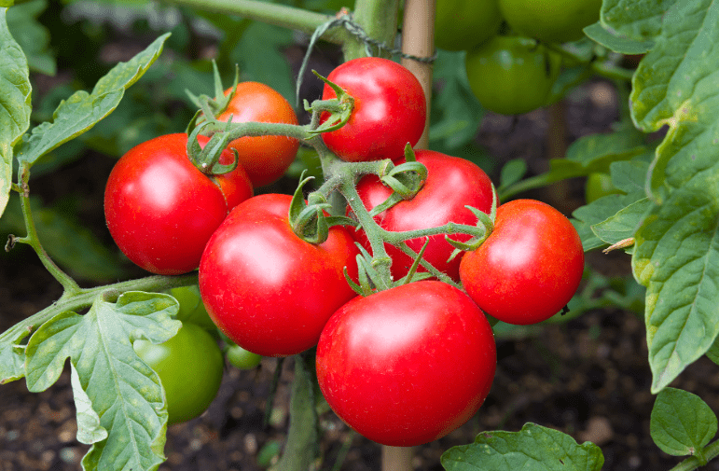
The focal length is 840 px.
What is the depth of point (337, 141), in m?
0.365
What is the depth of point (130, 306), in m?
0.357
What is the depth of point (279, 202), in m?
0.357
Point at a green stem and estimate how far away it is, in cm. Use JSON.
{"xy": [35, 240], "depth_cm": 37.0}
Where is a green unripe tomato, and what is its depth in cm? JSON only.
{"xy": [186, 370], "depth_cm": 42.9}
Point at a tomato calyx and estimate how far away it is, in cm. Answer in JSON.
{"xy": [312, 214], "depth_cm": 33.5}
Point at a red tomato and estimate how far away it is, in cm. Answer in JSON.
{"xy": [407, 363], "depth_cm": 31.5}
